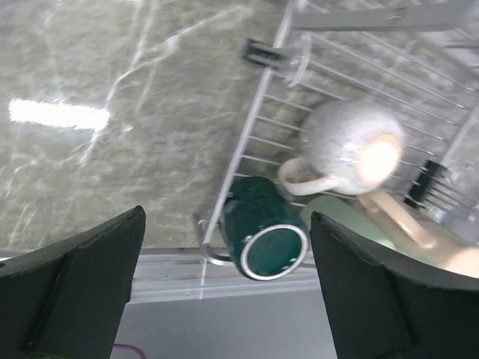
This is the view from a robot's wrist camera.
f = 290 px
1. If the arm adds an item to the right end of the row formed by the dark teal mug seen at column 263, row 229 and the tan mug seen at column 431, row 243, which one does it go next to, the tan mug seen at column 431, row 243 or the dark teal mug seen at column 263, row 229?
The tan mug.
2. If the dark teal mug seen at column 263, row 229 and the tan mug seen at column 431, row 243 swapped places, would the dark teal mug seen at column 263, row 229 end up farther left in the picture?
No.
